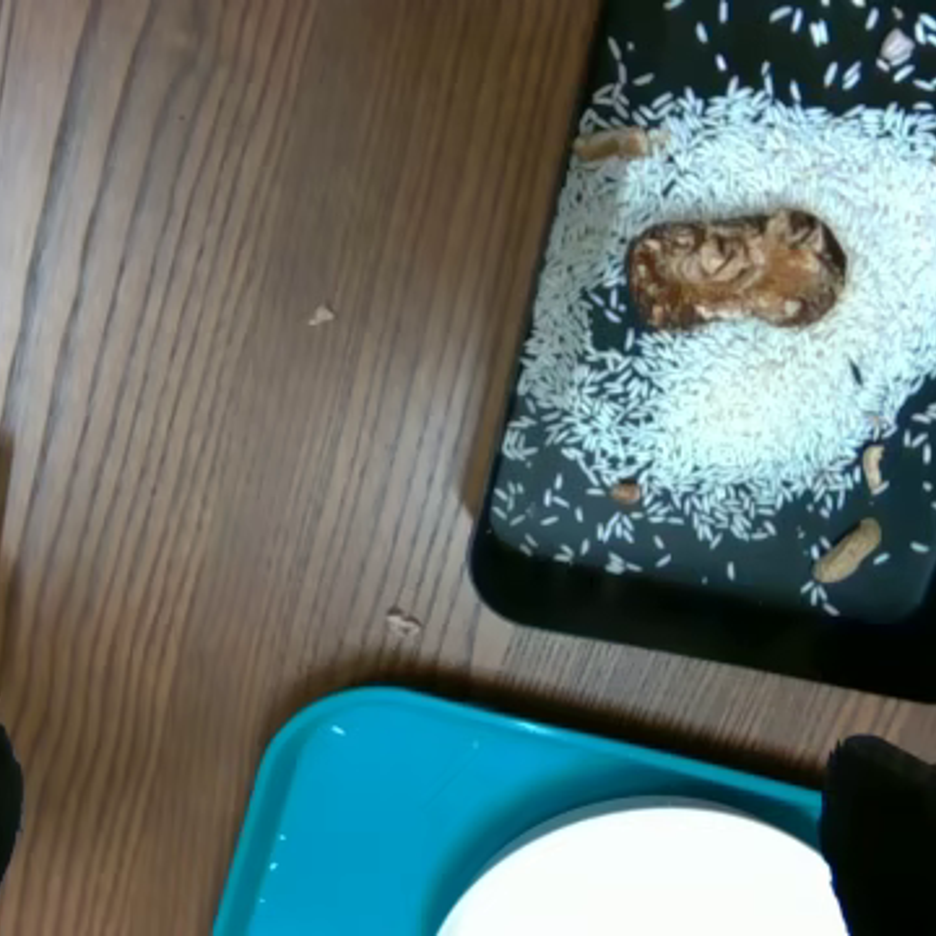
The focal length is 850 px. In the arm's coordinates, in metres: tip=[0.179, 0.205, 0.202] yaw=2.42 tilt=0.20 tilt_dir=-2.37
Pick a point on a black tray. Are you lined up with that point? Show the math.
Black tray: pixel (921, 648)
Spot straight below the gripper: (412, 410)
Gap right in the image ≈ 0.187 m
Gap up in the image ≈ -0.084 m
Image right, in the arm's axes = (cos(yaw), sin(yaw)) = (cos(2.42), sin(2.42)) = (-0.751, 0.661)
Image up, in the arm's axes = (-sin(yaw), cos(yaw)) = (-0.661, -0.751)
Move = gap right × image right + gap up × image up = 0.187 × (-0.751, 0.661) + (-0.084) × (-0.661, -0.751) = (-0.085, 0.187) m
New position = tip + move = (0.179, 0.205) + (-0.085, 0.187) = (0.094, 0.392) m
Distance to move = √((-0.085)² + 0.187²) = 0.205 m
Lined up (within 0.02 m)? 0.205 ≥ 0.02, so no
